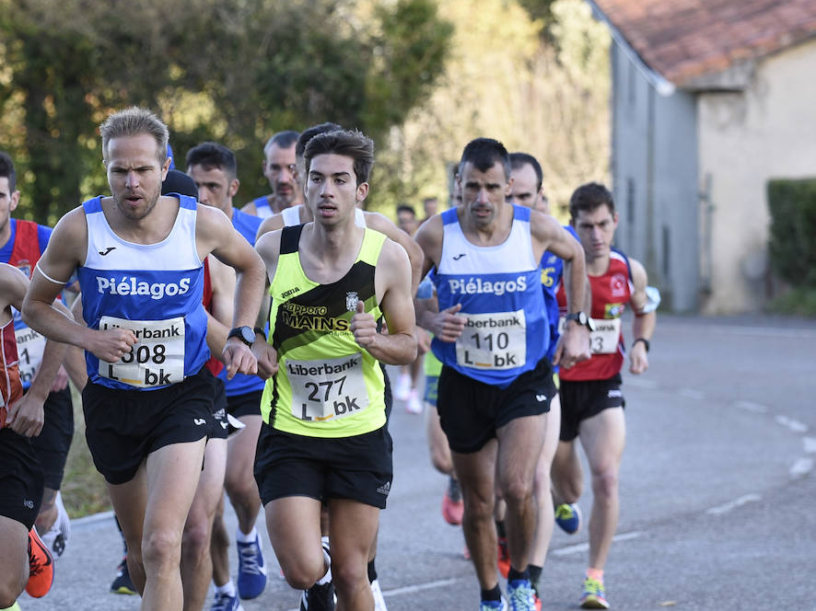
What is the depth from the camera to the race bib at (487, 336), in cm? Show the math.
Edge pixels: (456, 341), (526, 341)
Physical size across the view ≈ 31.7 cm
Size in pixels = 526 − 456 = 70 px
Focal length ≈ 3360 px
Depth = focal length × physical size / size in pixels = 3360 × 31.7 / 70 = 1521.6 cm
